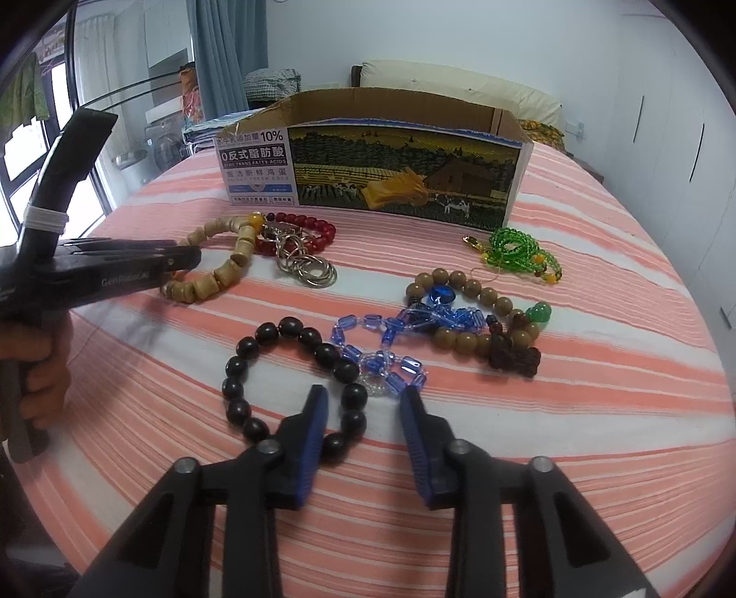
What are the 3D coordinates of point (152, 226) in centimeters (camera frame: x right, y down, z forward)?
(-24.7, -10.8, 25.1)

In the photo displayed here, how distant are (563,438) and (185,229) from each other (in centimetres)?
34.2

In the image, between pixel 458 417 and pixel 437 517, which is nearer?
pixel 437 517

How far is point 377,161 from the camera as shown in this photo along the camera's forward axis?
0.20m

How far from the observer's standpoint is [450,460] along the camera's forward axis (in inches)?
2.74

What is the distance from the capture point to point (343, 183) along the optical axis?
0.22m

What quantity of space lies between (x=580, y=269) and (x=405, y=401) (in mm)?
204

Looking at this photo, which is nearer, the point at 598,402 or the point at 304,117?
the point at 598,402

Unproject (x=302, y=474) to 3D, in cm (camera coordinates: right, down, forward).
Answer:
(-1.7, 4.3, 6.9)

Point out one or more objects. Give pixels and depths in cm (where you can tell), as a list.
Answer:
- striped bedsheet (575, 413): 11.3 cm
- black bead bracelet (294, 382)
- open cardboard box (390, 169): 19.9 cm

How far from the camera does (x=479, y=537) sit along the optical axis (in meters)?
0.04

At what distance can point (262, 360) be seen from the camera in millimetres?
140

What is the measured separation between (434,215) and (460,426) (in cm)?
17.2

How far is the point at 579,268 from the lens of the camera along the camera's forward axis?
0.19m

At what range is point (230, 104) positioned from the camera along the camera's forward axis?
1267 mm

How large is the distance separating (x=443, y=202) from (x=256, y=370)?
7.28 inches

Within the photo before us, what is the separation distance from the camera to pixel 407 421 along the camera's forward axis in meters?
0.10

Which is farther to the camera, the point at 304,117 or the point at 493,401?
the point at 304,117
